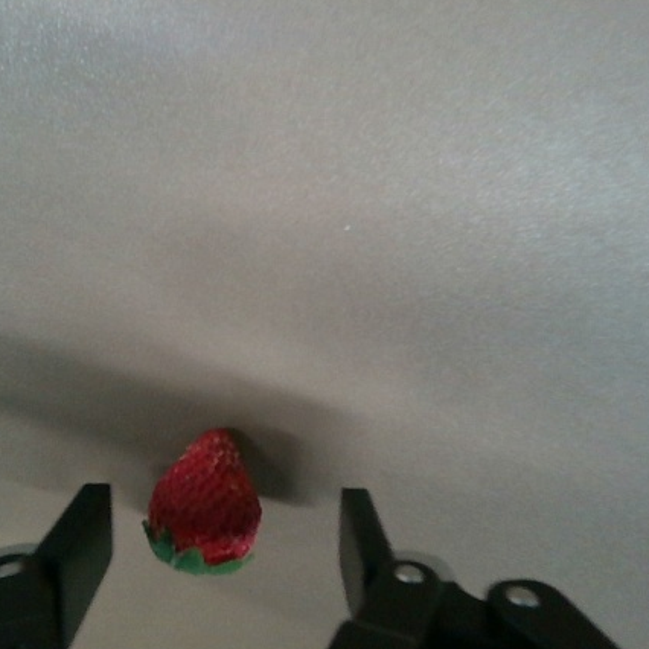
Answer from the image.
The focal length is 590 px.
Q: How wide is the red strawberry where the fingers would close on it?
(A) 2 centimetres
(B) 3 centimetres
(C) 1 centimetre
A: B
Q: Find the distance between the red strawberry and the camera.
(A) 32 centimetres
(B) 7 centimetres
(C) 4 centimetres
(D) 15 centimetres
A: D
